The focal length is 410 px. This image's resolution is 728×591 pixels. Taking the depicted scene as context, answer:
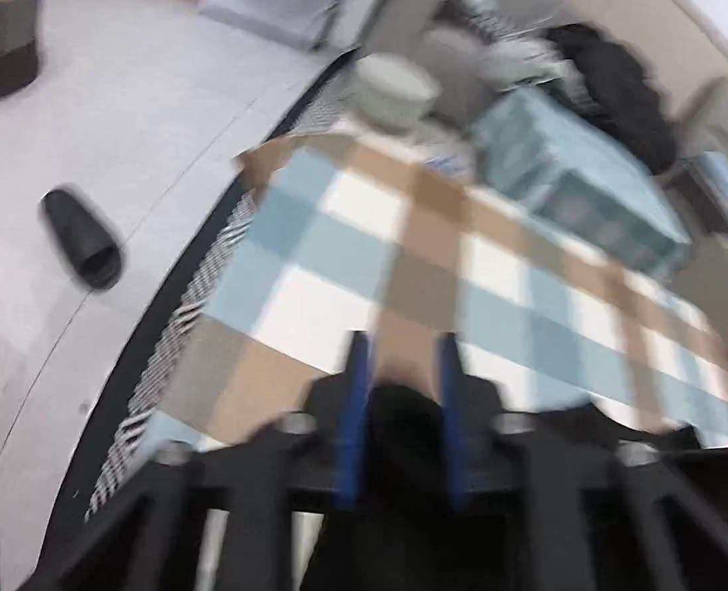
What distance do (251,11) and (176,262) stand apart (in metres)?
1.615

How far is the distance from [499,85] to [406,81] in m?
0.393

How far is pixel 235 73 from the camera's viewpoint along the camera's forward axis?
1.492 meters

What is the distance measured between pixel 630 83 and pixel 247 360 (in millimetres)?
2123

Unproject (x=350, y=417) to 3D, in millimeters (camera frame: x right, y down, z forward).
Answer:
(-3, 27, 90)

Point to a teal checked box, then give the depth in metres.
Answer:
(575, 172), 0.992 metres

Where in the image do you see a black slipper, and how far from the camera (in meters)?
[80,239], 0.747 meters

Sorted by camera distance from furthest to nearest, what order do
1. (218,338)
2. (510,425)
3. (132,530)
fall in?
(218,338) > (510,425) > (132,530)

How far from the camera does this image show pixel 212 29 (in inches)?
65.22

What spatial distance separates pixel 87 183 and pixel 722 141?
3924mm

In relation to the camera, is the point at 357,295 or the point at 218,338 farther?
the point at 357,295

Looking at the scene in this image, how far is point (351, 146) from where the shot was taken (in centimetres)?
42.7

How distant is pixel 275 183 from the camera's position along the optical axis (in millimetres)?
344

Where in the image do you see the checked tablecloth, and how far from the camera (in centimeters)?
[347, 246], 33.6 centimeters

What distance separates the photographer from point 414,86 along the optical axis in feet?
4.679

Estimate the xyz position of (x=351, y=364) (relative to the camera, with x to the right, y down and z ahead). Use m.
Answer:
(-0.004, 0.019, 0.111)

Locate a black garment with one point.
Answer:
[408, 413]

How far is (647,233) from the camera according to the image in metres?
1.041

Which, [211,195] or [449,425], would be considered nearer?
[449,425]

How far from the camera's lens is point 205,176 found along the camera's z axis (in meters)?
1.094

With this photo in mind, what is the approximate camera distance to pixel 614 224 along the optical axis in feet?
3.457
